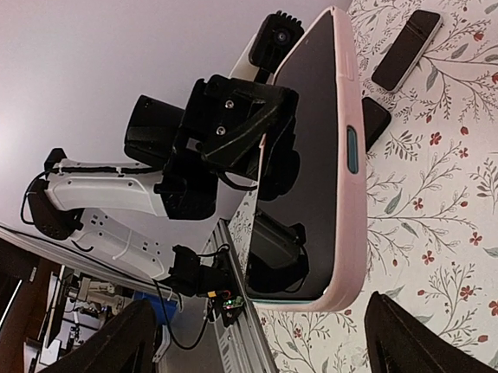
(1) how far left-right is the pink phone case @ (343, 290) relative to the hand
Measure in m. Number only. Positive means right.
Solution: +0.025
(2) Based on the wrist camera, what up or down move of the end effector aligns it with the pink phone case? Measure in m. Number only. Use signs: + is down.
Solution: -0.020
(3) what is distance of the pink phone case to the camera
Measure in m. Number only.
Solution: 0.079
